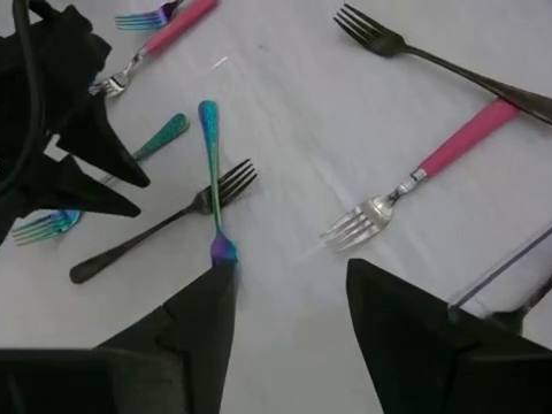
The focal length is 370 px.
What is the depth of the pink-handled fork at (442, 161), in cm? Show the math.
Actual span ≈ 18.0 cm
Edges: (331, 246), (514, 107)
Apparent span = √((514 − 331)² + (246 − 107)²) = 230 px
Distance from the camera = focal length × actual span / apparent span = 370 × 18.0 / 230 = 29.0 cm
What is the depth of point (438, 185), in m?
0.29
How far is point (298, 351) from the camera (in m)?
0.29
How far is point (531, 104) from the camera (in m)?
0.28
